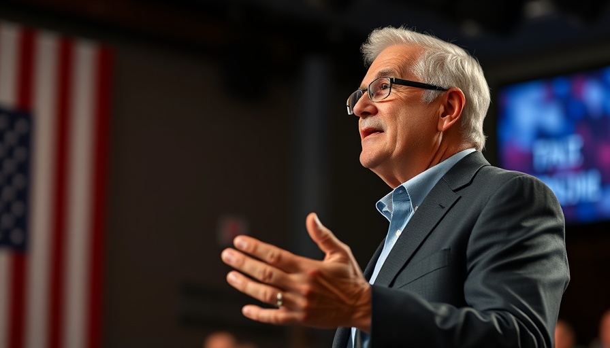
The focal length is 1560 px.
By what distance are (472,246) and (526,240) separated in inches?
4.0

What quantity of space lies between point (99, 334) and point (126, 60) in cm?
277

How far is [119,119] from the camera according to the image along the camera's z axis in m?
14.5

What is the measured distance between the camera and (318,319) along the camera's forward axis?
2.29 m

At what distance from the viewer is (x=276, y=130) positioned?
16782 millimetres

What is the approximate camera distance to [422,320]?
243 centimetres

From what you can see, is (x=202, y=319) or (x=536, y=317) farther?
(x=202, y=319)

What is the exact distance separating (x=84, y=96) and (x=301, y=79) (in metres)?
3.33

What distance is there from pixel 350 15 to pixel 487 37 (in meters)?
1.63

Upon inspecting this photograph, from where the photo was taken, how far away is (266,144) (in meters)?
16.6

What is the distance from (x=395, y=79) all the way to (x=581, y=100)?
9476 mm

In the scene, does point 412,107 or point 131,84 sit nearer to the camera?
point 412,107

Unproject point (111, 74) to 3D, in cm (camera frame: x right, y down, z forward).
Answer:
(-178, -92, 1443)

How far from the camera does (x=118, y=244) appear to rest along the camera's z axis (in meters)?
14.2

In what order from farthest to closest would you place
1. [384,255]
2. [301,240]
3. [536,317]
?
[301,240], [384,255], [536,317]

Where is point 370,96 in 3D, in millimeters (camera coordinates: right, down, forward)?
(155, -185, 3737)

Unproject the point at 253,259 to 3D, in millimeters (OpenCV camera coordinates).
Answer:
(-76, 127, 2298)

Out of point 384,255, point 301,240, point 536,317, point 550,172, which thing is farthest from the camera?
point 301,240

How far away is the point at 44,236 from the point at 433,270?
420 inches

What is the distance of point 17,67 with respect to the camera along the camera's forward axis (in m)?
13.3

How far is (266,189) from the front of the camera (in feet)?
54.0

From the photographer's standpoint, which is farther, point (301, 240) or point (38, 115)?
point (301, 240)

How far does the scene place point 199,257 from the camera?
603 inches
